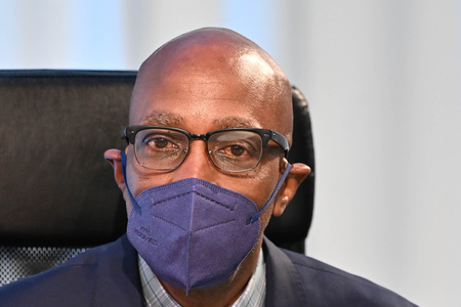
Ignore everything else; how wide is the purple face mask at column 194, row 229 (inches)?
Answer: It measures about 4.9 inches.
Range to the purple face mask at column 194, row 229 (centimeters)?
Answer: Estimated at 152.3 centimeters.
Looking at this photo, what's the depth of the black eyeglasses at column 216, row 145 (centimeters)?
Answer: It's roughly 156.3 centimeters from the lens.
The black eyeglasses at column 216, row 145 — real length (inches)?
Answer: It's 6.2 inches long.
